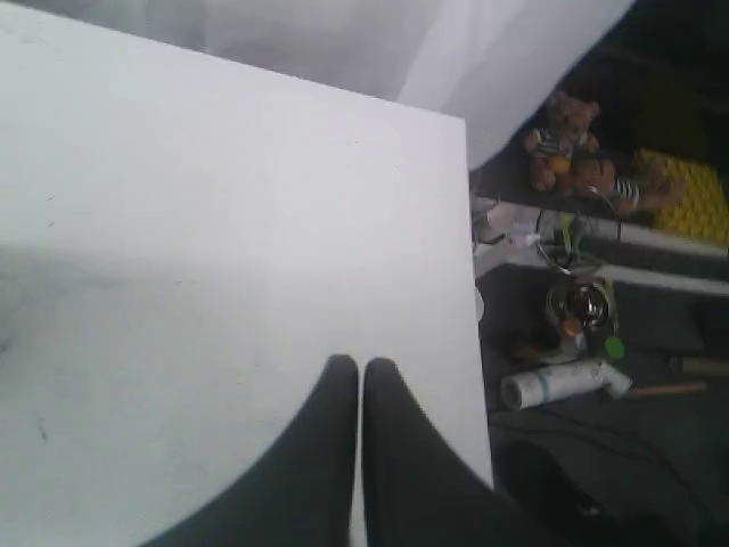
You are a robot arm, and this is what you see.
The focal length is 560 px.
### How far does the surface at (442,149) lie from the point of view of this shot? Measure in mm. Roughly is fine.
608 millimetres

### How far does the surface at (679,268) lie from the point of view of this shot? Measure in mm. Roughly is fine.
1532 millimetres

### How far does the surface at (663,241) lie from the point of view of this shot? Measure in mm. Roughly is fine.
1531 millimetres

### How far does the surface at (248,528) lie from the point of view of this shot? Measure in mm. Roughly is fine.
60 millimetres

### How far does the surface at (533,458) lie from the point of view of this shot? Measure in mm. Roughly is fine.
1151 millimetres

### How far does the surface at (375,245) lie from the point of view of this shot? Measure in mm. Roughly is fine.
532 millimetres

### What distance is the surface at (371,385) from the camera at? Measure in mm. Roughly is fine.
103 millimetres

